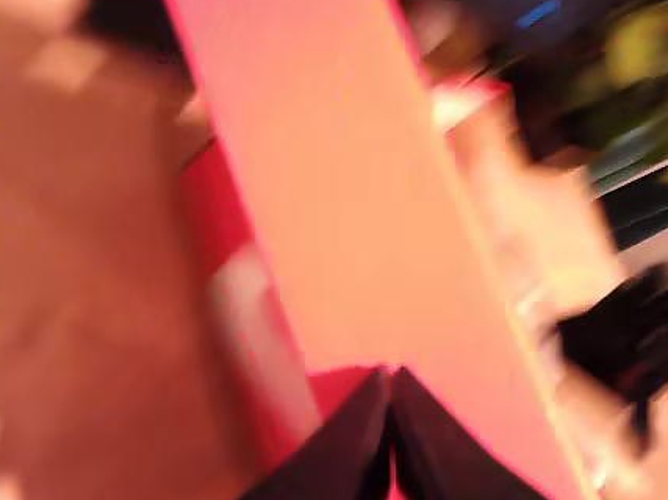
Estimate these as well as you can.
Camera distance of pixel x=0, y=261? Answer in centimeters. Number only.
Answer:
33.7
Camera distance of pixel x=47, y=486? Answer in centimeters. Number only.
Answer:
31.6
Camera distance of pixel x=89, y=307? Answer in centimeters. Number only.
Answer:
35.7
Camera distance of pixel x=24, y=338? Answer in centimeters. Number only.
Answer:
33.2
